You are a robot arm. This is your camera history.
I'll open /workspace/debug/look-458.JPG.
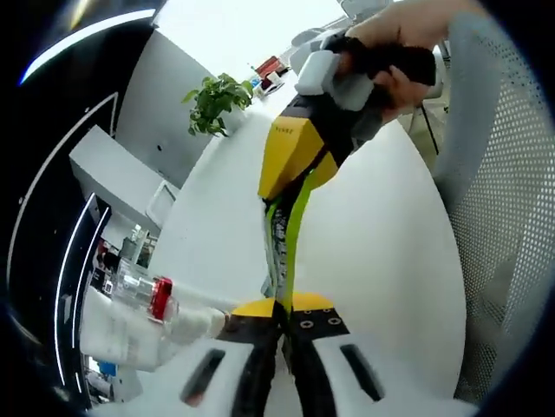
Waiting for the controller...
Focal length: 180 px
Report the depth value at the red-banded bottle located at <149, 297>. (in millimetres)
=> 102 mm
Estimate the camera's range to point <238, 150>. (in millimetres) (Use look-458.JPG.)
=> 603 mm
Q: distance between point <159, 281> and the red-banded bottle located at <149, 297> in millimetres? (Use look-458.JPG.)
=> 17 mm
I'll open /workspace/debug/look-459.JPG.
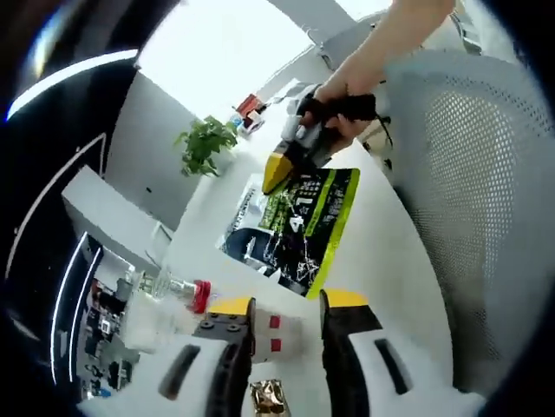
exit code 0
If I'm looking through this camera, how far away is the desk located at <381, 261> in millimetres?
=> 179 mm
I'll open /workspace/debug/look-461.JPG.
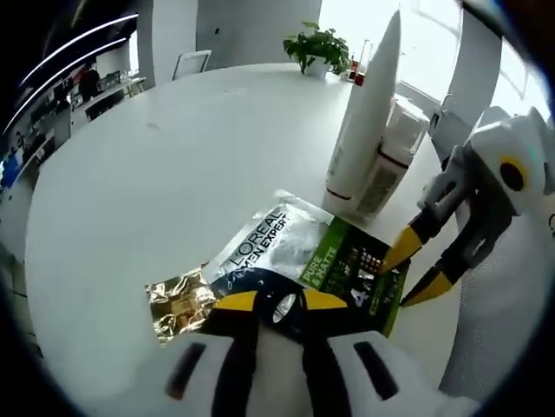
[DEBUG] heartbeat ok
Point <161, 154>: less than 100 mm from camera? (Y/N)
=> N
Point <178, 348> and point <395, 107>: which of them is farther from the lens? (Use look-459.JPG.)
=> point <395, 107>
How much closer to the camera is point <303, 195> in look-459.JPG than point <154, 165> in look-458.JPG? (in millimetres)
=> 2770 mm
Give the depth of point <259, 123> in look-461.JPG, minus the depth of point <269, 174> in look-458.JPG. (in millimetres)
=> 206 mm
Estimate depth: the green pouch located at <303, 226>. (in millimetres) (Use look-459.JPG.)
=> 162 mm
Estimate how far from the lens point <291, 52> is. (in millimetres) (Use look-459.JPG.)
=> 1640 mm
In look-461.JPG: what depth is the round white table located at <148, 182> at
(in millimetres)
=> 186 mm
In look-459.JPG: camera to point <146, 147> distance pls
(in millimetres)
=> 2240 mm
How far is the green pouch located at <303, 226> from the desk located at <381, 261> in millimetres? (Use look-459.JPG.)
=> 106 mm
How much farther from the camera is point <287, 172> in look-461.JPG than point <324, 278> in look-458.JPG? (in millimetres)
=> 47 mm
